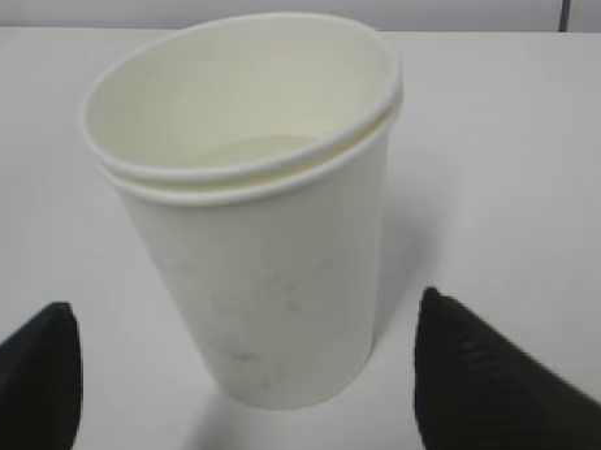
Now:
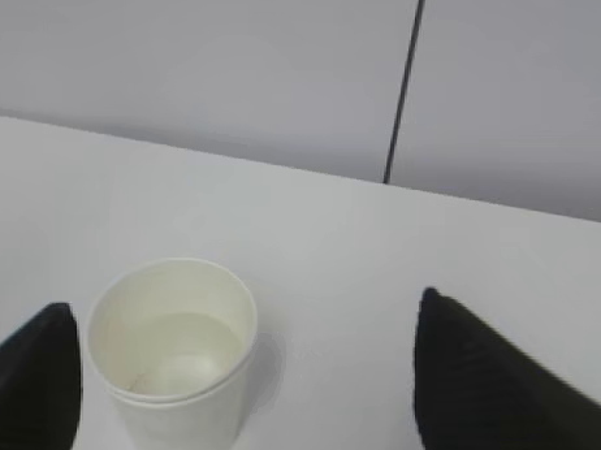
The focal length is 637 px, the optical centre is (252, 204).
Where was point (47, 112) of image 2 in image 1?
[100, 19]
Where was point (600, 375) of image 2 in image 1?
out of view
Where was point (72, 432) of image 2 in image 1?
on the gripper
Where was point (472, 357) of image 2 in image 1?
on the gripper
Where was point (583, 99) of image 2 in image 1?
out of view
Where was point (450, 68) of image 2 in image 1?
out of view
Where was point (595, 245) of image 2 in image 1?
out of view
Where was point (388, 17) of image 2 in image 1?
out of view
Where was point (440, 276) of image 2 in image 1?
out of view
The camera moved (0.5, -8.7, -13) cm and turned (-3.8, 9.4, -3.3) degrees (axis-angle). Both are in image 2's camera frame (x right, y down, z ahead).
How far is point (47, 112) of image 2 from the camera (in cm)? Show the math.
In image 1: (100, 19)
Lens distortion: small
With the camera's turn undone = (100, 19) rotated by (3.8, -9.4, 3.3) degrees = (-8, -52)
Disparity in y = -52 − 112 = -164 px
Pixels from centre = -52 − 204 = -256 px
Depth = (focal length × move down − pixels from centre × move ahead) ÷ disparity = (637 × (-8.7) − (-256) × (-13)) ÷ (-164) = (-5541.9 − 3328) ÷ (-164) = -8869.9 ÷ (-164) = 54.1 cm
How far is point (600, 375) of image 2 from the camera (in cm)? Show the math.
In image 1: out of view, so can't triangulate
Estimated depth ≈ 35.0 cm
